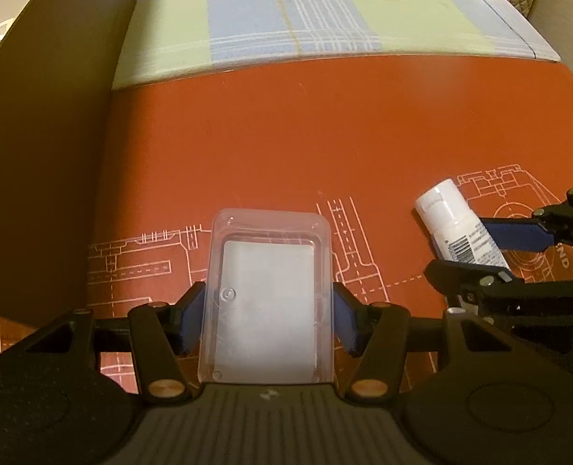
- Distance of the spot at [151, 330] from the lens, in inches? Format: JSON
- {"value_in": 3.4}
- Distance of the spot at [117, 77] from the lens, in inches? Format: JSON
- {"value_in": 9.2}
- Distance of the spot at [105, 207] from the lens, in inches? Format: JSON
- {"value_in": 7.5}
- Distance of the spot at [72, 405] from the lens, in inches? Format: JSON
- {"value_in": 2.0}
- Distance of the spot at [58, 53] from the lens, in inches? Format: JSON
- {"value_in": 5.3}
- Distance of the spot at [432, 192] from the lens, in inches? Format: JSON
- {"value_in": 7.0}
